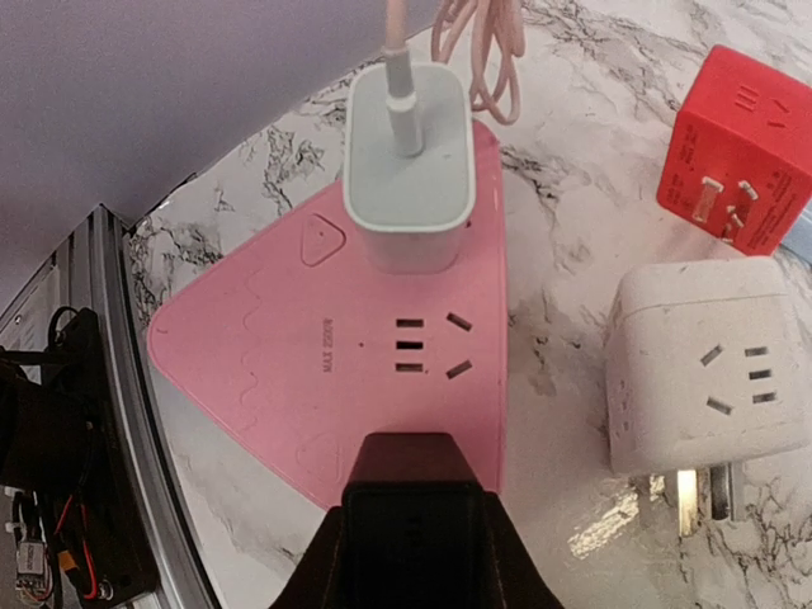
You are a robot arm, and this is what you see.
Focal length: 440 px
Prompt: If the photo were mistakenly rotated 180 degrees and then flipped left-to-right, which side of centre would the white charger plug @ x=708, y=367 be on, left or right?
Response: Right

Prompt: If each object's y is its pixel distance from the top edge of the image, which is farther from zero, the pink power strip or the red cube adapter @ x=737, y=176?
Response: The pink power strip

Prompt: With pixel x growing to the right, is the x of the white charger plug minus the x of the white cube adapter @ x=410, y=203 positive or negative?
Response: Positive

Prompt: Would the left-right distance between the red cube adapter @ x=737, y=176 and the pink power strip start shrinking if the red cube adapter @ x=737, y=176 rolled toward the left of the picture?
Response: Yes

Prompt: Looking from the camera, where would a wedge on the red cube adapter @ x=737, y=176 stop it from drifting sideways into the pink power strip, right or left?
Response: Left

